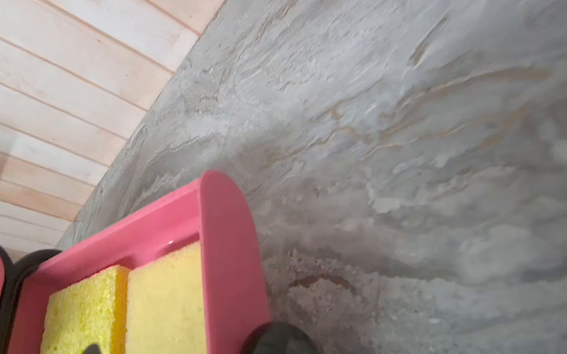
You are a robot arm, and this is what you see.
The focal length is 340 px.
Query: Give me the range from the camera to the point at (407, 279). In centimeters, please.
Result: I'd say 16 centimeters.
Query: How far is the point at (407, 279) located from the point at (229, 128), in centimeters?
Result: Best guess: 18 centimeters.
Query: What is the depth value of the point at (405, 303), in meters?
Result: It's 0.16 meters away.
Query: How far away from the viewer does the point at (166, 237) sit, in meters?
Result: It's roughly 0.18 meters from the lens.
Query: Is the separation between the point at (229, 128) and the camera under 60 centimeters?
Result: yes
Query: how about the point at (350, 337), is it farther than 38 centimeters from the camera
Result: no
